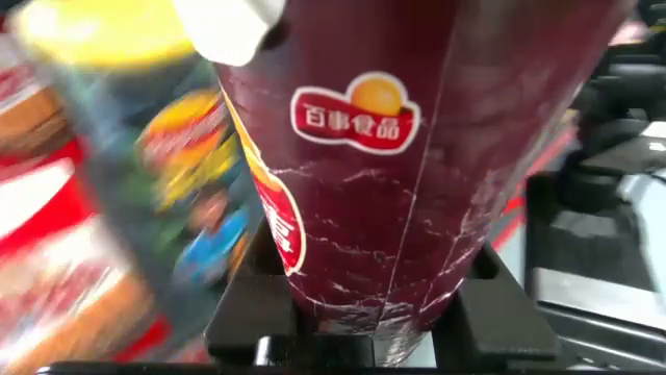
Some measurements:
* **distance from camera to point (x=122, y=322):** 20.3 cm
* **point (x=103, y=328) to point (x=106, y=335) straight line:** 0.6 cm
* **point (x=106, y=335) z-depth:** 19.7 cm
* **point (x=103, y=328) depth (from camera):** 19.4 cm
